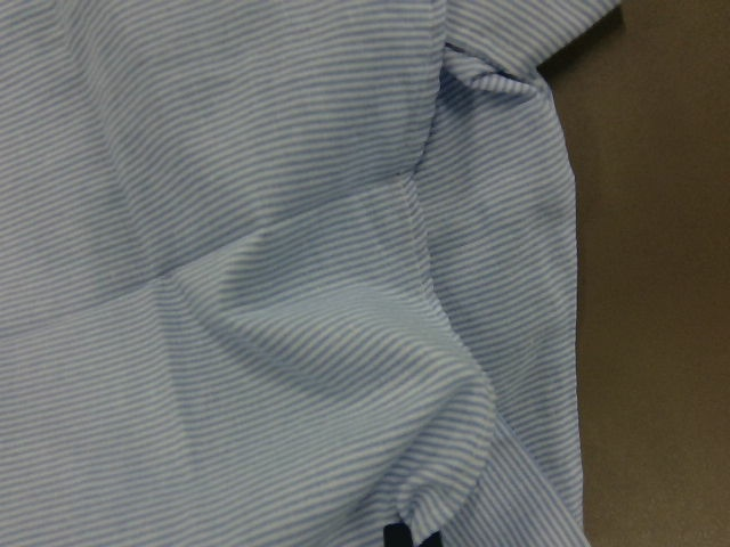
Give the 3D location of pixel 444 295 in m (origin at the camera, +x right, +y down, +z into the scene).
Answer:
(0.026, 0.008, 0.176)

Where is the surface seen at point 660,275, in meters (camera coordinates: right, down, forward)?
(0.099, 0.001, 0.177)

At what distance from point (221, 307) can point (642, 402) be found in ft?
0.472

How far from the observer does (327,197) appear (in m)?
0.153

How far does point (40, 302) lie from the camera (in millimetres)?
192

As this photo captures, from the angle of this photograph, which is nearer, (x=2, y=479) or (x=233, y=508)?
(x=233, y=508)

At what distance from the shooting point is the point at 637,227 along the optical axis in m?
0.177

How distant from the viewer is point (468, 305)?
175 millimetres

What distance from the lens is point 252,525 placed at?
0.140 metres

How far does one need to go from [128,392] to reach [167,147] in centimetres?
7.8

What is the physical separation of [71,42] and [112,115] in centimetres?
3.7

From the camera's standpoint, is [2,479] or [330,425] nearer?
[330,425]

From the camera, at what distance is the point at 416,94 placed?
152mm

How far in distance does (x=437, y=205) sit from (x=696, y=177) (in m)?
0.085

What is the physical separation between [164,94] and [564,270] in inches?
5.39

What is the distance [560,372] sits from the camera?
6.73 inches

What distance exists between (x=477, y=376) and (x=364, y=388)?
0.031 m

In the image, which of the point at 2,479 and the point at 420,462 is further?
the point at 2,479

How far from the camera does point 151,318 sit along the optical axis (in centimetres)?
17.2

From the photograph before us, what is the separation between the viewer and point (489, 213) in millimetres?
174

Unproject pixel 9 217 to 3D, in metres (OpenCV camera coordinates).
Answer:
(-0.133, -0.020, 0.196)
